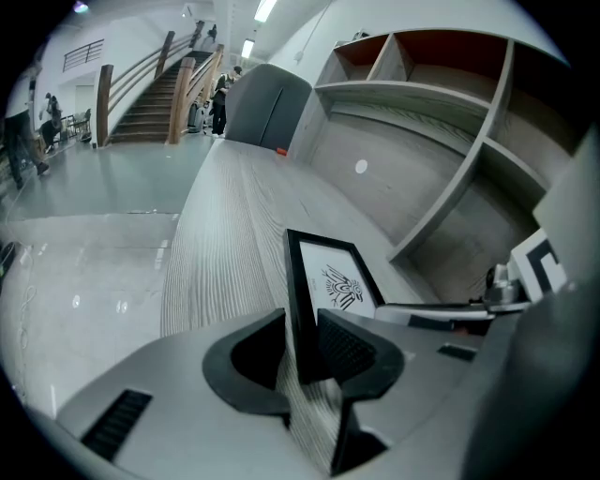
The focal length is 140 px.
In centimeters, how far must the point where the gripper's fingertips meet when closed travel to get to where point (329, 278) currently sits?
4.6

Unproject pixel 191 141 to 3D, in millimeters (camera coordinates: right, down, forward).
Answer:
(-1919, -1760, 1854)

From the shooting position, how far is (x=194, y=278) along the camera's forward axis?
0.328ft

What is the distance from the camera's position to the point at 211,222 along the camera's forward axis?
15.2 cm

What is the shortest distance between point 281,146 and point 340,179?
0.449 metres

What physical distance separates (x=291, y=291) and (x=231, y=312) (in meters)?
0.054

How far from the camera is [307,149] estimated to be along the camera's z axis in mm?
610

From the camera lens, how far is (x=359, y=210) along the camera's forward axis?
41.1 centimetres

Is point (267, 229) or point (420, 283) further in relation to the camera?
point (420, 283)

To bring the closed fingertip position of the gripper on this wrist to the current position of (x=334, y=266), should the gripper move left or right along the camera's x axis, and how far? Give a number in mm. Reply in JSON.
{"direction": "right", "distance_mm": 34}

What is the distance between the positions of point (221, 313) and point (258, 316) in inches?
1.28

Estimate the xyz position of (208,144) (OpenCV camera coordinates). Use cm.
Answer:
(-158.7, -166.0, 195.3)

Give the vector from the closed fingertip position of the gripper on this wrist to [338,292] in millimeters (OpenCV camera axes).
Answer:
(33, 1, 29)

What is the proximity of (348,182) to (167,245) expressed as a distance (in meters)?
1.158

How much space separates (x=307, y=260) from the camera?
6.14 inches

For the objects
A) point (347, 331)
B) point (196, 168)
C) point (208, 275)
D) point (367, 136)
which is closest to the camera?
point (347, 331)

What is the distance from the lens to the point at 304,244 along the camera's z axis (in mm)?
174

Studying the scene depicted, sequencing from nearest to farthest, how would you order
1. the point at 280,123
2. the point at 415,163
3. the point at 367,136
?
the point at 415,163 < the point at 367,136 < the point at 280,123

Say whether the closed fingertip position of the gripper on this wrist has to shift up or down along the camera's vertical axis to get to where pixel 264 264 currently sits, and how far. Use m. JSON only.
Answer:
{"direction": "up", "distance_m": 0.028}

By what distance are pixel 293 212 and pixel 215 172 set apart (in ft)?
0.621

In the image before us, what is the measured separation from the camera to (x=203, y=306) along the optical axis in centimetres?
8.9

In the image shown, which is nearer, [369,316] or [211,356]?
[211,356]

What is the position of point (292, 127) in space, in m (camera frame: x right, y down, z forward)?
(-0.039, -0.603, 0.640)

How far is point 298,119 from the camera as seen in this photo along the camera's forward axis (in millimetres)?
612

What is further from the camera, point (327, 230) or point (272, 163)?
point (272, 163)

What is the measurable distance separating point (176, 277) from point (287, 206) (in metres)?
0.196

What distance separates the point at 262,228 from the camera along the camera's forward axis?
18.1cm
